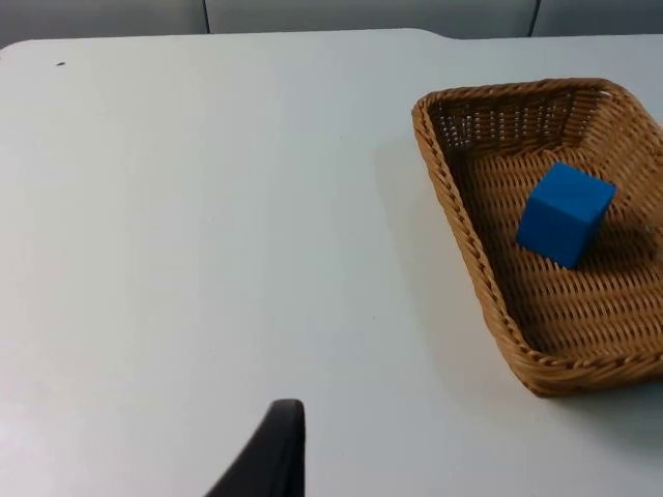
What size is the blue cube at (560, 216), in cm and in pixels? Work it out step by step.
Physical size ≈ 6.9 cm
Edges: (542, 254), (583, 173)
Apparent size = √((583 − 542)² + (254 − 173)²) = 91 px
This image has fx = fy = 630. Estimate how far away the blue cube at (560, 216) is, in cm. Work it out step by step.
Distance = focal length × physical size ÷ apparent size = 630 × 6.9 ÷ 91 = 47.8 cm
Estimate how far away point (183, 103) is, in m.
0.665
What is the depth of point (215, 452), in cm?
41.0
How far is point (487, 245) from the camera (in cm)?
51.8
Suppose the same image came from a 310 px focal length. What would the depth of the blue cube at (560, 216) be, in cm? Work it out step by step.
Distance = focal length × physical size ÷ apparent size = 310 × 6.9 ÷ 91 = 23.5 cm
